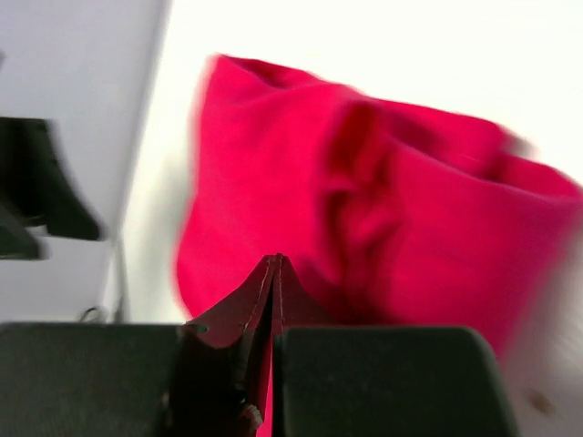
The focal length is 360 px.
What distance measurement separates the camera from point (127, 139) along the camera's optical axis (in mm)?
730

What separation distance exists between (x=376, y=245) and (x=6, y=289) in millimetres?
1002

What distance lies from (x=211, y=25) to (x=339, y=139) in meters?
0.33

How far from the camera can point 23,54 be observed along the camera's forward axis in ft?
1.93

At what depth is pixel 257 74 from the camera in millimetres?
212

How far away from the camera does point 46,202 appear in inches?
11.91

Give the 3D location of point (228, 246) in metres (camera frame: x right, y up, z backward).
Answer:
(-0.036, -0.013, -0.205)

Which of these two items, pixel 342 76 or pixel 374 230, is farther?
pixel 342 76

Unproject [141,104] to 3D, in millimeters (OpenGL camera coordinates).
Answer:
(-297, 237, -700)

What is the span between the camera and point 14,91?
0.61 metres

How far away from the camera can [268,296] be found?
9.9 cm

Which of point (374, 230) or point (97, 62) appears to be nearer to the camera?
point (374, 230)

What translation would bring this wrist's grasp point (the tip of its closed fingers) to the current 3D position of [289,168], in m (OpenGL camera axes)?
(0.005, 0.043, -0.019)

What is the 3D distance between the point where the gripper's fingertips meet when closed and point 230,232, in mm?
61

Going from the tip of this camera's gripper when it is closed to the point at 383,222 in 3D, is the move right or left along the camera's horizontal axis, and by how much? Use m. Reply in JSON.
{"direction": "right", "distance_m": 0.041}

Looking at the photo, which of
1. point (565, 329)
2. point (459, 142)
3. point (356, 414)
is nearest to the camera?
point (356, 414)

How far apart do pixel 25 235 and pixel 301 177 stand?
204 millimetres

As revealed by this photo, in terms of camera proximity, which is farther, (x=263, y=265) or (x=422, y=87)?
(x=422, y=87)

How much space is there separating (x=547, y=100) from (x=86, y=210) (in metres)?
0.31

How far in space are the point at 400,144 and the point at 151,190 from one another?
1.706ft

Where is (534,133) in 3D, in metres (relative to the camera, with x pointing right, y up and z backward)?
(0.079, 0.030, -0.115)

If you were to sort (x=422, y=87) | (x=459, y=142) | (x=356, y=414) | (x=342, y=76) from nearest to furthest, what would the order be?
(x=356, y=414) → (x=459, y=142) → (x=422, y=87) → (x=342, y=76)

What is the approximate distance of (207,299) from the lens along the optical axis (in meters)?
0.22

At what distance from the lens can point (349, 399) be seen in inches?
1.16

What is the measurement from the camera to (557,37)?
11.2cm

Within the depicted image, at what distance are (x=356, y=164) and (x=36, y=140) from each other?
0.947ft

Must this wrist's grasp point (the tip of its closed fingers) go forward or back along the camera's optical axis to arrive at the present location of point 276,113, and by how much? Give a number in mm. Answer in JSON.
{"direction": "forward", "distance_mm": 28}
